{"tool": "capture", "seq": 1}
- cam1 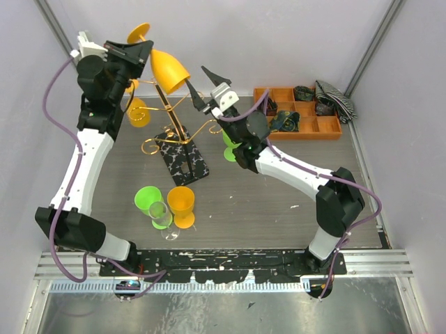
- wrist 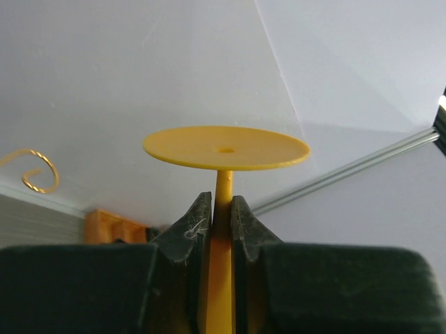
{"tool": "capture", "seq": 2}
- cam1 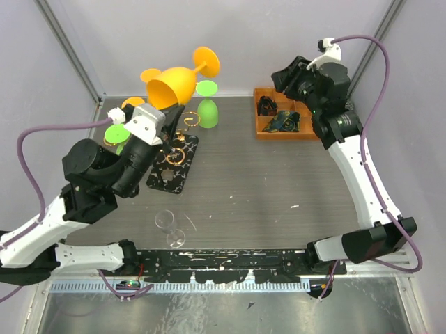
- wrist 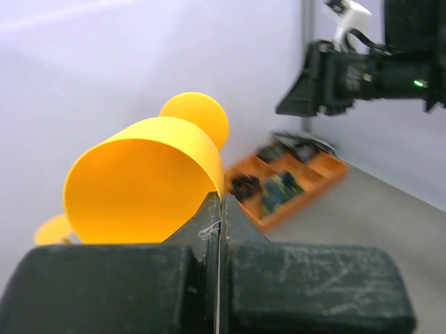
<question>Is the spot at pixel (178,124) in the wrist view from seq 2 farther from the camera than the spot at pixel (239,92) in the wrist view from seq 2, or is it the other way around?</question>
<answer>the spot at pixel (239,92) in the wrist view from seq 2</answer>
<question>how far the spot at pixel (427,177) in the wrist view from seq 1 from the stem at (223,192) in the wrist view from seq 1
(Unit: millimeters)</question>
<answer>913 millimetres</answer>
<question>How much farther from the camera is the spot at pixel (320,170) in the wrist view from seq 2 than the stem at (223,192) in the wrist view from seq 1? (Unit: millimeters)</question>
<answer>743 millimetres</answer>
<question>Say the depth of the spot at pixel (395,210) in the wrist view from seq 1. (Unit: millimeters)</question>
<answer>802 millimetres</answer>
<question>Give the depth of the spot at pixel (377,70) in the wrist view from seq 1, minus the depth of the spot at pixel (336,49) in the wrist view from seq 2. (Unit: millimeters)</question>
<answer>211 millimetres</answer>
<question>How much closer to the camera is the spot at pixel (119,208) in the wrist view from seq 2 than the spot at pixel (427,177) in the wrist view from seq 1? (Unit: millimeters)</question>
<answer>632 millimetres</answer>
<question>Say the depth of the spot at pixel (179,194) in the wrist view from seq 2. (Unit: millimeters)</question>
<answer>191 millimetres</answer>
